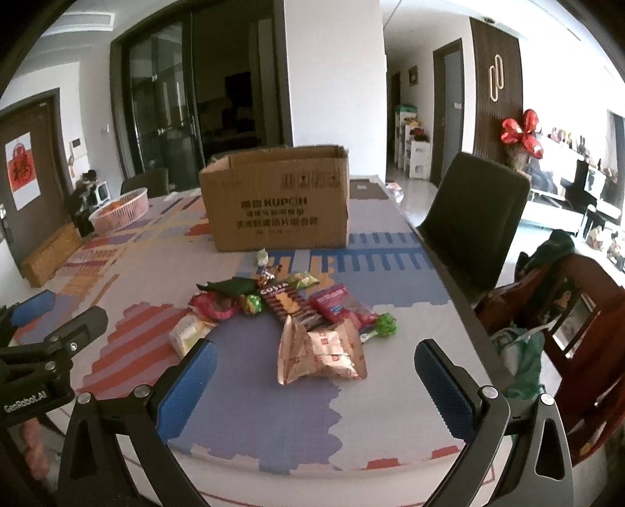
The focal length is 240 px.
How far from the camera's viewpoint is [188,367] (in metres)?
0.077

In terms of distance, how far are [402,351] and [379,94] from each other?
1521 millimetres

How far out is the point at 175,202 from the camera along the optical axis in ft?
2.362

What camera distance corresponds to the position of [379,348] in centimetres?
23.9

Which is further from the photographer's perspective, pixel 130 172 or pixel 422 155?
pixel 422 155

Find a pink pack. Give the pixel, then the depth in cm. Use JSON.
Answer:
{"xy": [333, 302], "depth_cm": 27.7}

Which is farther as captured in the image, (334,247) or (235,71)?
(235,71)

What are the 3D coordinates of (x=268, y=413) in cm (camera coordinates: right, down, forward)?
(-4.3, 13.0, 18.4)

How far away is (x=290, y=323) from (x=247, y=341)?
66 mm

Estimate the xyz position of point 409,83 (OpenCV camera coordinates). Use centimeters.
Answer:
(169.5, -338.5, 317.5)

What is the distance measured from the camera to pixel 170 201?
750 millimetres

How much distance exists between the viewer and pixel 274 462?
5.68 inches

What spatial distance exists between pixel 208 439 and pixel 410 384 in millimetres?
195

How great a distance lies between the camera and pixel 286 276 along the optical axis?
0.350 m

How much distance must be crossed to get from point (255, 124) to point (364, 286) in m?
1.728

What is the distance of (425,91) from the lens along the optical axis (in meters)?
2.702

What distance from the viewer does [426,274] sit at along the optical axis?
0.334 meters

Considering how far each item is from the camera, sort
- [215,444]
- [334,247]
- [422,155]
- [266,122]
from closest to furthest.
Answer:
[215,444], [334,247], [266,122], [422,155]
